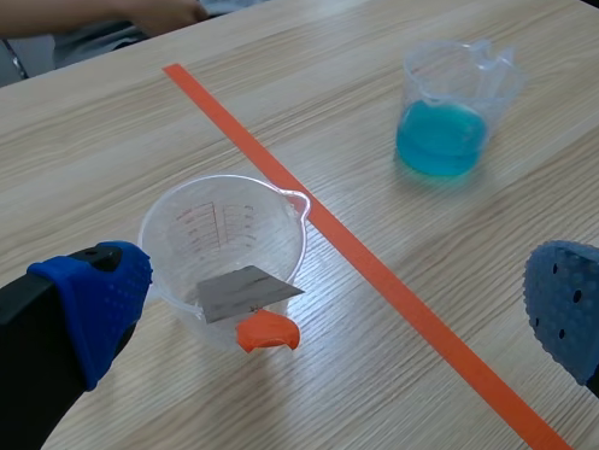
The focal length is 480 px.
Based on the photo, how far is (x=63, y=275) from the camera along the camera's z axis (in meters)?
0.08

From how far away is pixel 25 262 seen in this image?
0.35 metres

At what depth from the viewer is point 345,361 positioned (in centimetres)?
31.1

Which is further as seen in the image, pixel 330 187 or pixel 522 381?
pixel 330 187

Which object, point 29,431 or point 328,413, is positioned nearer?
point 29,431

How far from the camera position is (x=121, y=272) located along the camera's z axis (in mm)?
100

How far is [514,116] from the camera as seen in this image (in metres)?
0.49

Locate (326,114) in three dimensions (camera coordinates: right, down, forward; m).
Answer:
(0.026, -0.110, 0.477)

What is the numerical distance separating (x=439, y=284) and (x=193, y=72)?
1.121 ft

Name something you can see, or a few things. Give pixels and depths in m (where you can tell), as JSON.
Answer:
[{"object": "strip", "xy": [247, 292]}, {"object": "empty cup", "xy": [212, 214], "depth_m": 0.307}]

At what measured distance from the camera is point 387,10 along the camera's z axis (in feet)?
2.03

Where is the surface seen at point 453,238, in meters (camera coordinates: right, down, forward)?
(0.124, 0.011, 0.382)

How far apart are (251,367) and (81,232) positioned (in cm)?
17.8

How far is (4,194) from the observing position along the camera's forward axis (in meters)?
0.39

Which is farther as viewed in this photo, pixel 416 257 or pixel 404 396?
pixel 416 257

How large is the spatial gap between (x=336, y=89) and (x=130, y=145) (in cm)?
21.6

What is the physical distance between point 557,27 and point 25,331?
0.70m

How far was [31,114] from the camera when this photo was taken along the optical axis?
0.46m
